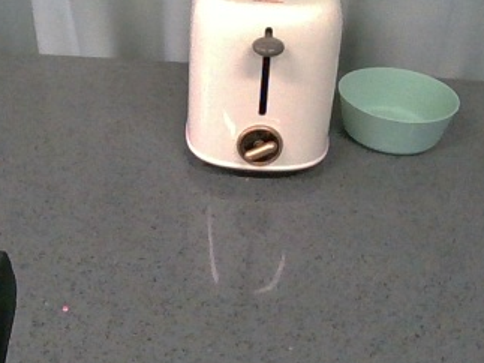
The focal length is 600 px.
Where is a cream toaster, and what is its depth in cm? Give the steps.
Location: (262, 56)
Endpoints: (191, 54), (337, 61)
Apparent size = √((337 − 191)² + (61 − 54)²) = 146 px
Real size ≈ 12.3 cm
Depth = focal length × real size ÷ apparent size = 600 × 12.3 ÷ 146 = 50.5 cm
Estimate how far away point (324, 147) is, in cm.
55.4
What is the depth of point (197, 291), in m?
0.433
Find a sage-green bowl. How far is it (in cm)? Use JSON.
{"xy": [399, 98], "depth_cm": 66.7}
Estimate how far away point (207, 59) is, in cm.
50.0
